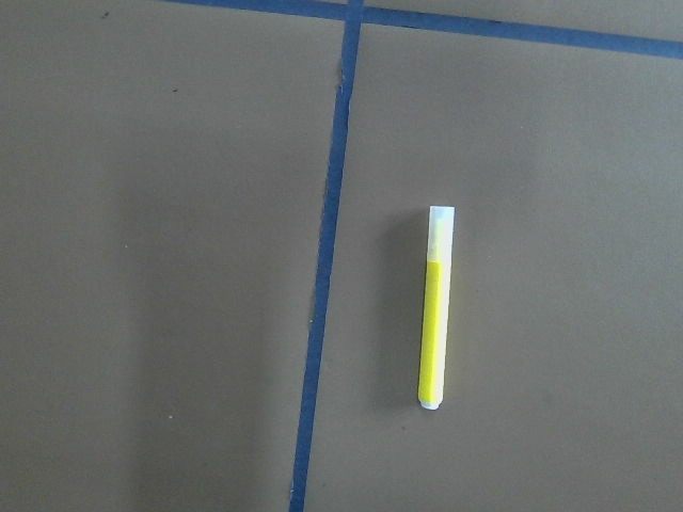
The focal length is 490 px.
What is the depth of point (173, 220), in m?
0.33
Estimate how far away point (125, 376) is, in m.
0.33
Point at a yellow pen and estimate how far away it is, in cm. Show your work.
Location: (442, 216)
Edges: (429, 409), (442, 206)
Apparent span = √((442 − 429)² + (409 − 206)²) = 203 px
True span ≈ 13.2 cm
Depth = focal length × true span ÷ apparent span = 490 × 13.2 ÷ 203 = 31.9 cm
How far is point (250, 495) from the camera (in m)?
0.34
